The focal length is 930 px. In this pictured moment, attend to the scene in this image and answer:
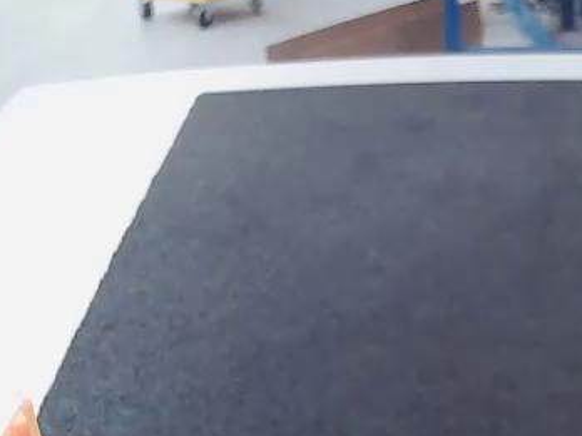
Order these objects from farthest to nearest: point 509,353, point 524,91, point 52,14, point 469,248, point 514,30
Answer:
1. point 52,14
2. point 514,30
3. point 524,91
4. point 469,248
5. point 509,353

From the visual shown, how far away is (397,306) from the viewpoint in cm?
53.8

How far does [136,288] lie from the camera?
0.586 metres

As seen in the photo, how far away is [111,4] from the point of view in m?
5.354

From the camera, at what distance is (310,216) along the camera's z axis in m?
0.666

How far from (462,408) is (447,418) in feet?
0.036

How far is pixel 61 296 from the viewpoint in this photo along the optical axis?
0.584 meters

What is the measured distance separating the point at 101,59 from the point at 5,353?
3.751 metres

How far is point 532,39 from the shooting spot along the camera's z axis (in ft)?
10.563

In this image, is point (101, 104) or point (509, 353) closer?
point (509, 353)

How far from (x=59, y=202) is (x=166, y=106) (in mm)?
245

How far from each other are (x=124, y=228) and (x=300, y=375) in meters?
0.245

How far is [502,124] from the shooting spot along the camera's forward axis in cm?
82.0

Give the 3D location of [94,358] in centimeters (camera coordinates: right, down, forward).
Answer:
(-11.4, 7.9, 51.3)

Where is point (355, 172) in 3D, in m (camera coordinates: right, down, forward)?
(0.051, -0.036, 0.735)

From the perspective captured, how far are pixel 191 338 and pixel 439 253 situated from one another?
0.175 m

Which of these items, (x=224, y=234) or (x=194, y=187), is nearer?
(x=224, y=234)

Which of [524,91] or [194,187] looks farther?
[524,91]

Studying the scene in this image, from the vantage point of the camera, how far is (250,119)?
0.879m

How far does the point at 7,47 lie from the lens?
4637 millimetres

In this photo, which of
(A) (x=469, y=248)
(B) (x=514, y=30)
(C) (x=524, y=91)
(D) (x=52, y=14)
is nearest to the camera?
(A) (x=469, y=248)

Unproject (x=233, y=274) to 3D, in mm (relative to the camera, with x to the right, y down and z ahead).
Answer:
(-37, 36, 590)

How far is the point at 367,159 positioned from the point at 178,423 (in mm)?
362
